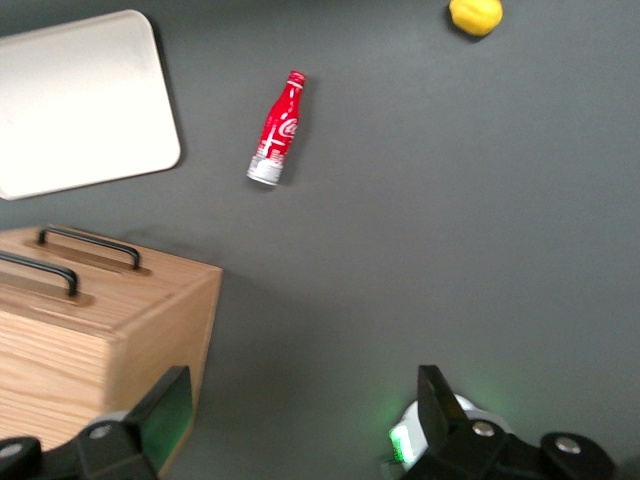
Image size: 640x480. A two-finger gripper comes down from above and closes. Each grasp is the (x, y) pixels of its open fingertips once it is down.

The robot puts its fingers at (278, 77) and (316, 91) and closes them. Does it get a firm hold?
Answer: No

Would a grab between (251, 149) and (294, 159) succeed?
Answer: Yes

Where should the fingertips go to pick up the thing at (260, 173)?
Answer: [[262, 121], [301, 135]]

